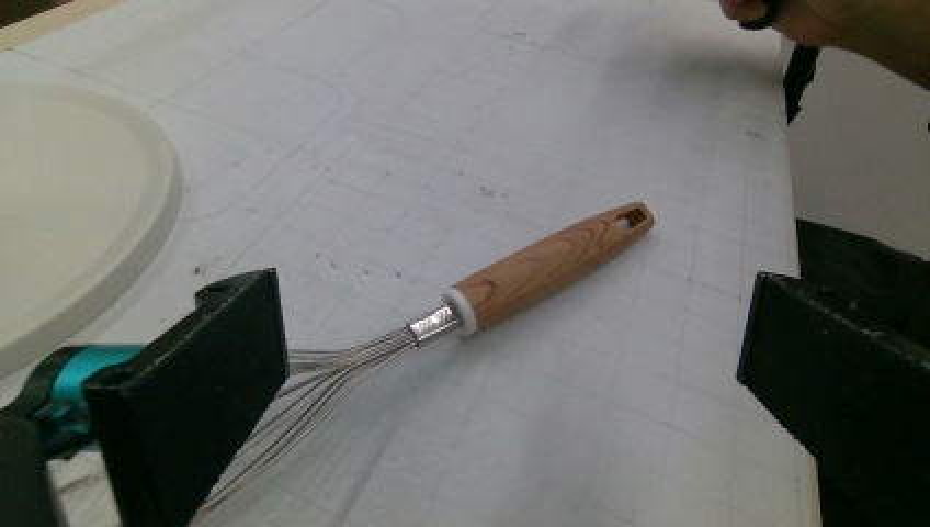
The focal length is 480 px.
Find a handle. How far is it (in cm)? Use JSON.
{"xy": [551, 264], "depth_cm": 20.6}
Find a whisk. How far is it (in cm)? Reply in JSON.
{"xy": [518, 279], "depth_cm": 19.7}
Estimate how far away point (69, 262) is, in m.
0.197
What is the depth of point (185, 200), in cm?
23.9
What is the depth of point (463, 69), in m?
0.349
